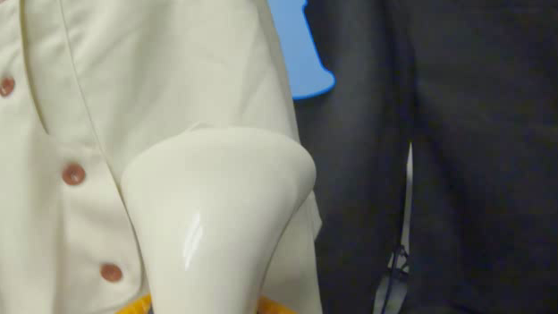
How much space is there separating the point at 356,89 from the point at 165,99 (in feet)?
1.880

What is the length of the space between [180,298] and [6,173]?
142mm

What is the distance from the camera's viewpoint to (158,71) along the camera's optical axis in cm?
17.5

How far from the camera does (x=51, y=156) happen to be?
137 millimetres

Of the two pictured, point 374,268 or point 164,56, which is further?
point 374,268

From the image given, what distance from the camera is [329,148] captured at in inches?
26.07

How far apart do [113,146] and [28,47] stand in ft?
0.345

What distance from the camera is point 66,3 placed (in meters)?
0.143

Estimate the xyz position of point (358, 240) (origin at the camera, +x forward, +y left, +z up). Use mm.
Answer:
(735, -220, -244)

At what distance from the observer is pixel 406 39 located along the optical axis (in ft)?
2.371

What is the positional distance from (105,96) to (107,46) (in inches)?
1.57

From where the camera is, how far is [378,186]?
743mm

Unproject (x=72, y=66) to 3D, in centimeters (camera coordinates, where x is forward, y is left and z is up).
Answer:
(14.5, 12.6, 7.1)

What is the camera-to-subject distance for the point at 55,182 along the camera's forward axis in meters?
0.139

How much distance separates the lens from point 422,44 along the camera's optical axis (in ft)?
2.285

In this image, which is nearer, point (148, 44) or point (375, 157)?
point (148, 44)

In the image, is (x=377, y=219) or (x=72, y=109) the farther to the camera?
(x=377, y=219)
